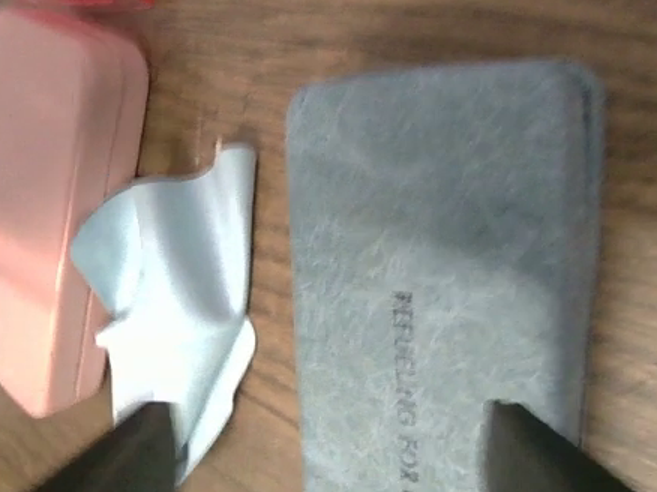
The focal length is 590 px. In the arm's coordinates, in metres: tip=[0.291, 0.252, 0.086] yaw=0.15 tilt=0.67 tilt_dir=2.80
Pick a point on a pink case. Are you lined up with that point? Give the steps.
Pink case: pixel (63, 81)
Where the gripper would land if lowered straight down: (438, 361)
Gap right in the image ≈ -0.139 m
Gap up in the image ≈ 0.069 m
Image right, in the arm's axes = (cos(yaw), sin(yaw)) = (cos(0.15), sin(0.15)) = (0.989, 0.149)
Image up, in the arm's axes = (-sin(yaw), cos(yaw)) = (-0.149, 0.989)
Move = gap right · image right + gap up · image up = -0.139 · (0.989, 0.149) + 0.069 · (-0.149, 0.989) = (-0.148, 0.048) m
New position = tip + move = (0.291, 0.252) + (-0.148, 0.048) = (0.143, 0.300) m
Distance to move = √((-0.148)² + 0.048²) = 0.156 m
Lined up (within 0.02 m)? 0.156 ≥ 0.02, so no
